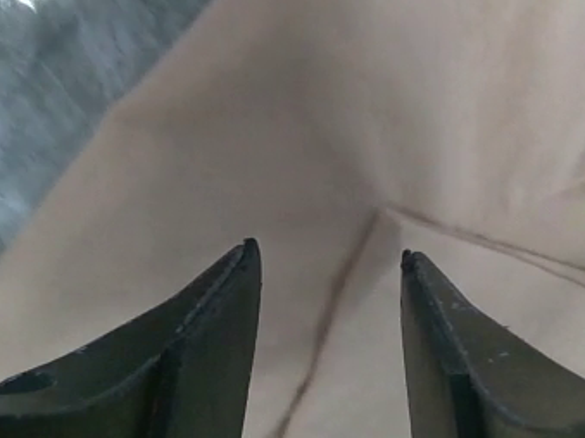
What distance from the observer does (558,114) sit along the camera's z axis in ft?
0.572

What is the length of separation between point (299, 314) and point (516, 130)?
0.076 metres

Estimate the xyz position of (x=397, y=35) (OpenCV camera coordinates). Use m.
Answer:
(0.025, -0.044, 0.157)

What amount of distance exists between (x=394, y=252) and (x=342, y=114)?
0.042m

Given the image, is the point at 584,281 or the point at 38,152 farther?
the point at 584,281

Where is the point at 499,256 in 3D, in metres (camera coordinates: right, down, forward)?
(0.059, 0.011, 0.188)

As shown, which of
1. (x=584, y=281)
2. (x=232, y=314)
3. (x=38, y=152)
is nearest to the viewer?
(x=232, y=314)

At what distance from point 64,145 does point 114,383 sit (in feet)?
0.285

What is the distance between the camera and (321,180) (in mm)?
167

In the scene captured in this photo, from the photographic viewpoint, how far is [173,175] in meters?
0.159

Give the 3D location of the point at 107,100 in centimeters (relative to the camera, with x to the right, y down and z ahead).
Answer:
(-4.0, -2.6, 15.0)

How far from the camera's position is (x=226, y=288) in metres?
0.118

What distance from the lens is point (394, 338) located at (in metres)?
0.191

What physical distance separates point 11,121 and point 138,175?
0.094 ft

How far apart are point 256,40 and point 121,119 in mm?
34

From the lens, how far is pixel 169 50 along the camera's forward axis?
0.148 m

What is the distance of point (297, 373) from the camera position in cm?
18.8

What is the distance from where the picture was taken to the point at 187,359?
0.090 m

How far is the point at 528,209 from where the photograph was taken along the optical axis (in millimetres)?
184

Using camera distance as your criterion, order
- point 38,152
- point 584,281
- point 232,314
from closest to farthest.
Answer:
1. point 232,314
2. point 38,152
3. point 584,281

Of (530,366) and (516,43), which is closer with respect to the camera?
(530,366)

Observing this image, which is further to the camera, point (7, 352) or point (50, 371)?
point (7, 352)

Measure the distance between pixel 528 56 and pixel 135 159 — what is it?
100 millimetres
